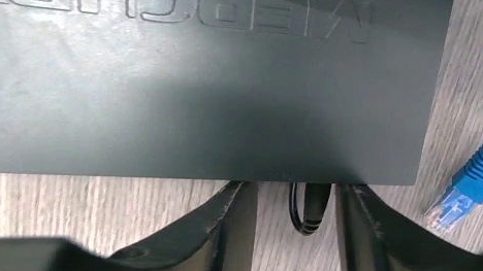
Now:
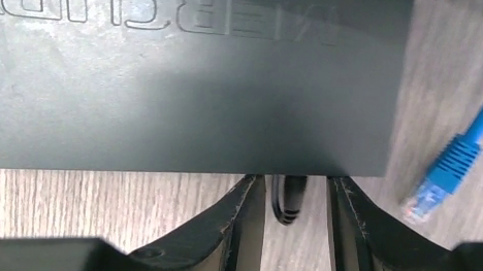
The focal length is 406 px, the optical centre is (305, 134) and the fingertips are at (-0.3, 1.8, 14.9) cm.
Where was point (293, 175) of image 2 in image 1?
[315, 183]
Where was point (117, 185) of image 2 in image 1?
[125, 191]
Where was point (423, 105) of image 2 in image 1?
[451, 109]
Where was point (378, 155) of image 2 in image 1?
[407, 161]
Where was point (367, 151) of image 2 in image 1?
[395, 158]
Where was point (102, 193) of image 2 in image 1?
[109, 198]
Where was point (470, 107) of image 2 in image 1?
out of view
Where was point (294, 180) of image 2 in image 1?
[315, 189]
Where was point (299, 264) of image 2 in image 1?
out of view
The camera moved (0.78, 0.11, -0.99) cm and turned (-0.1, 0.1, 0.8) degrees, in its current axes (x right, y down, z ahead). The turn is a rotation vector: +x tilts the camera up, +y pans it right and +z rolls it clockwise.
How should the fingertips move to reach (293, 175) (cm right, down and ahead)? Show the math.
Match in image 1: (315, 183)
Lens distortion: small
Corrected for the turn = (315, 183) rotated by (0.1, -0.1, -0.8) degrees = (315, 182)
Parallax in x = 315 - 293 = 22 px
Pixels from centre = 315 - 305 = 10 px
Depth = (focal length * move right - pixels from centre * move ahead) / parallax = (406 * 0.78 - 10 * (-0.99)) / 22 = (316.68 - (-9.9)) / 22 = 326.58 / 22 = 14.8 cm
Right of the camera = (x - centre x) * depth / focal length = (293 - 305) * 14.8 / 406 = -0.4 cm
Down from the camera = (y - centre y) * depth / focal length = (175 - 134) * 14.8 / 406 = 1.5 cm
Offset = (right, down, depth) - fingertips = (-0.4, 1.5, 14.8) - (-0.3, 1.8, 14.9) = (-0.1, -0.3, -0.1) cm
Between the fingers? yes
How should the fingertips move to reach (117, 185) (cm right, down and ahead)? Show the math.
Match in image 1: (125, 191)
Lens distortion: small
Corrected for the turn = (125, 191) rotated by (0.1, -0.1, -0.8) degrees = (125, 193)
Parallax in x = 125 - 117 = 8 px, too small to triangulate
Estimated depth ~ 15.9 cm
Right of the camera = (x - centre x) * depth / focal length = (117 - 305) * 15.9 / 406 = -7.4 cm
Down from the camera = (y - centre y) * depth / focal length = (185 - 134) * 15.9 / 406 = 2.0 cm
Offset = (right, down, depth) - fingertips = (-7.4, 2.0, 15.9) - (-0.3, 1.8, 14.9) = (-7.1, 0.2, 1.0) cm
Between the fingers? no
